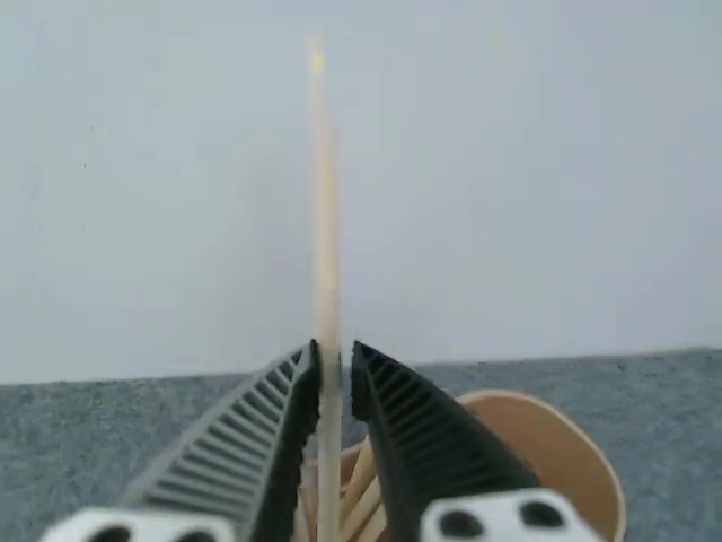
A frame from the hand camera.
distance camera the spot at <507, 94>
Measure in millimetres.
331 millimetres
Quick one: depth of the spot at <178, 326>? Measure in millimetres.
361 millimetres
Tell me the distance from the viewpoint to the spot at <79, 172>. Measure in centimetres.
28.1 centimetres
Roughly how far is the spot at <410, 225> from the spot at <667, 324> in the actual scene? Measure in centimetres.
37.9 centimetres
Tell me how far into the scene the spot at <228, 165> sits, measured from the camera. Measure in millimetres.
302 millimetres
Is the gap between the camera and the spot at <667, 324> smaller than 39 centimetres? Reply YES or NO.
NO
